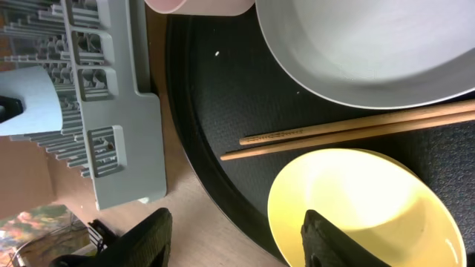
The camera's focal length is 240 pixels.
Prompt: How should the TCP move, along its own three axes, to reach the plate at x=378, y=54?
Response: Shift 100 millimeters to the right, 52 millimeters up and 104 millimeters forward.

Prompt: Where does the yellow bowl at x=350, y=184 sit, left or right, with respect to the gripper?
Response: Easy: right.

Prompt: What side-to-side motion aligns the claw with the black tray at x=238, y=99?
Response: Maybe 2 millimeters to the right.

